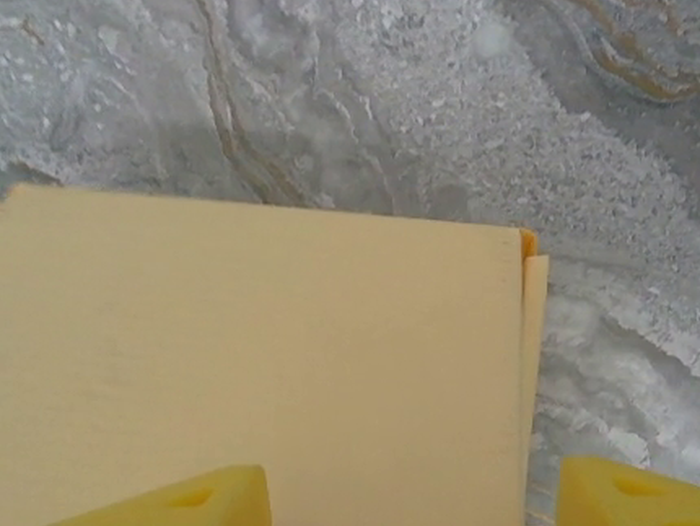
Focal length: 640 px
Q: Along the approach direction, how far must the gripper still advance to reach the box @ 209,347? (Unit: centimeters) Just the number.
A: 4.6
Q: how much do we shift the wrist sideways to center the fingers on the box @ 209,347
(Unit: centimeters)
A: 4.4 to the left
